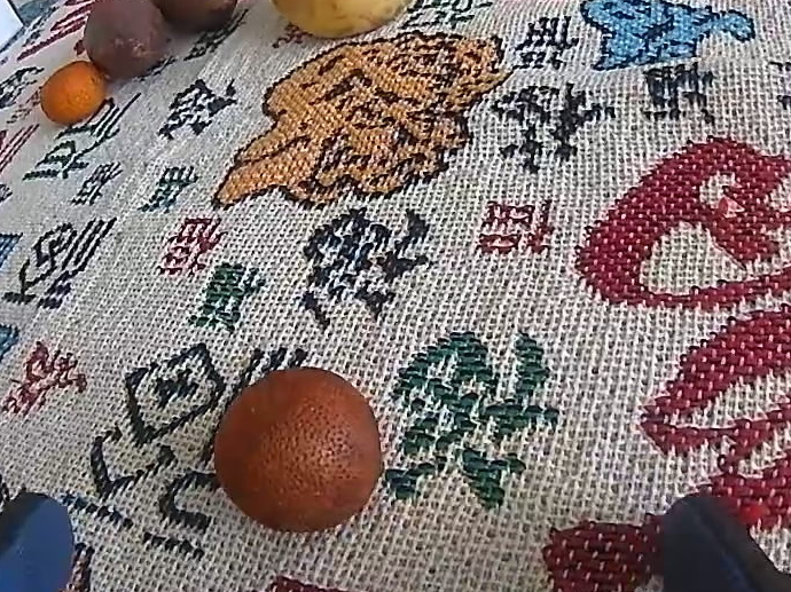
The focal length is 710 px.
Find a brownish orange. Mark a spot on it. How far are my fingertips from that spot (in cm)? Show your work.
Where the fingertips would meet: at (368, 489), depth ≈ 12.9 cm
Brownish orange: at (298, 448), depth ≈ 12.0 cm
Ahead = object depth − fingertip depth = 12.0 − 12.9 = -0.9 cm
Right of the fingertips ≈ -1.2 cm
Down from the fingertips ≈ -1.0 cm
Straight-line distance = √(ahead² + right² + down²) = √((-0.9)² + (-1.2)² + (-1.0)²) = 1.8 cm
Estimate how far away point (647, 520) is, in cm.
11.3
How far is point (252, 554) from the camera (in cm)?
13.5
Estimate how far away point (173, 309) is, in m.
0.19
